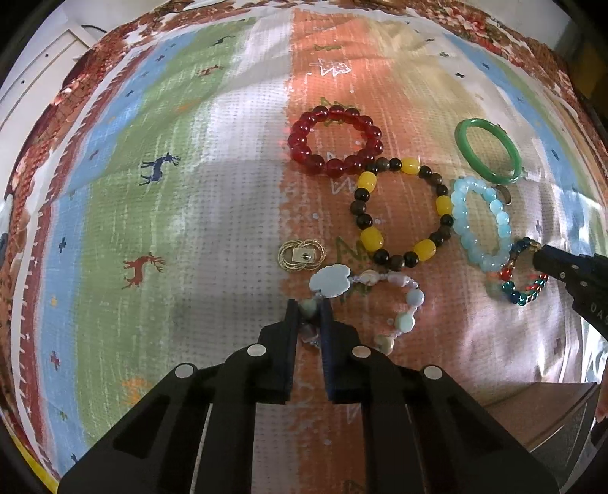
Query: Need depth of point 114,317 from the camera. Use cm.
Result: Its depth is about 11.5 centimetres.
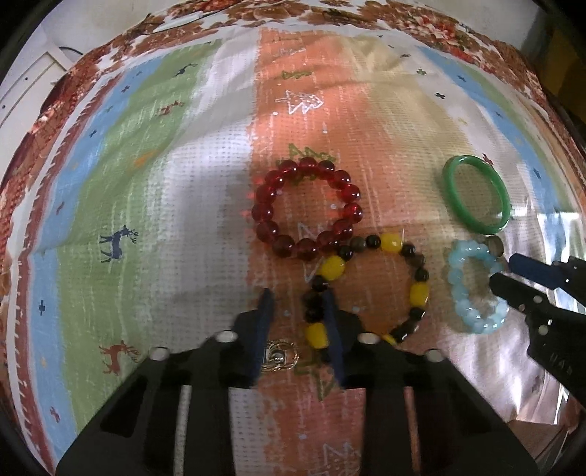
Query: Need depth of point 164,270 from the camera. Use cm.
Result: Its depth is about 12.3 centimetres.
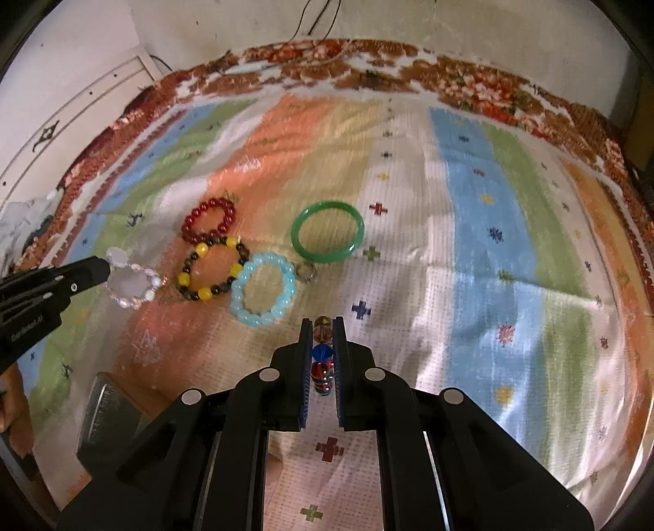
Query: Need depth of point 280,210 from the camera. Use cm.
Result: Its depth is about 27.6 centimetres.
